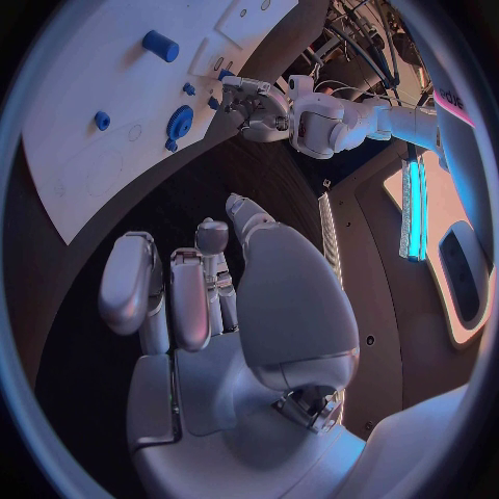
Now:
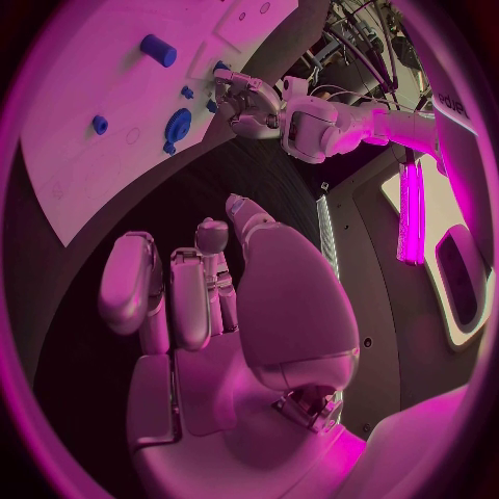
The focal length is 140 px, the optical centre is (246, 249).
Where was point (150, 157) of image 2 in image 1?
[152, 154]
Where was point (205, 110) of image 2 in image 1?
[206, 107]
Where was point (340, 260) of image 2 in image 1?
[342, 258]
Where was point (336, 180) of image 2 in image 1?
[338, 177]
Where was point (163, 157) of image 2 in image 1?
[165, 154]
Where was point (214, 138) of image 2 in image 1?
[216, 136]
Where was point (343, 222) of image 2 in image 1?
[345, 220]
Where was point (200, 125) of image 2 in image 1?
[201, 122]
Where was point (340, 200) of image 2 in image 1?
[342, 197]
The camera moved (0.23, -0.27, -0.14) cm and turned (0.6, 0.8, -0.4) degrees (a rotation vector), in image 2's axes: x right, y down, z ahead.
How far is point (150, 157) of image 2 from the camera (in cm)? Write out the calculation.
In image 1: (152, 154)
Lens distortion: too large to triangulate
Estimated depth ~ 20.9 cm
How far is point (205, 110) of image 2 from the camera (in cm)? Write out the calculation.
In image 1: (206, 107)
Lens distortion: too large to triangulate
Estimated depth ~ 26.0 cm
